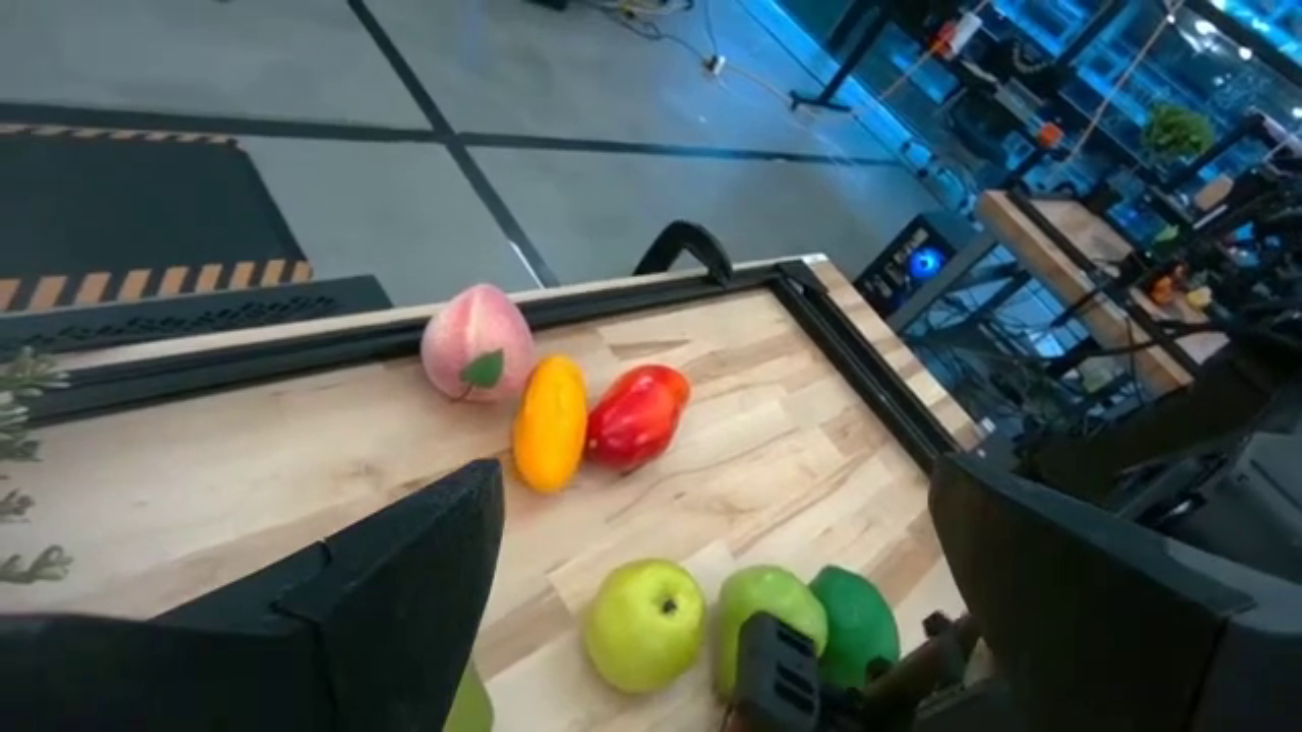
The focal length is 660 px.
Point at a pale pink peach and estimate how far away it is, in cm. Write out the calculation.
Location: (481, 326)
Edge pixels: (478, 285), (478, 399)
Size in pixels = 399 - 285 = 114 px
Physical size ≈ 8.1 cm
Depth = focal length × physical size / size in pixels = 660 × 8.1 / 114 = 46.9 cm
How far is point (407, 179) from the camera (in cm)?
201.5
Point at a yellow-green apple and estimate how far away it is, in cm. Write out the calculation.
Location: (643, 631)
Edge pixels: (644, 560), (644, 692)
Size in pixels = 692 - 560 = 132 px
Physical size ≈ 7.6 cm
Depth = focal length × physical size / size in pixels = 660 × 7.6 / 132 = 38.0 cm
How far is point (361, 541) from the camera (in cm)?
7.5
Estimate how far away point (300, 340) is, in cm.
43.5
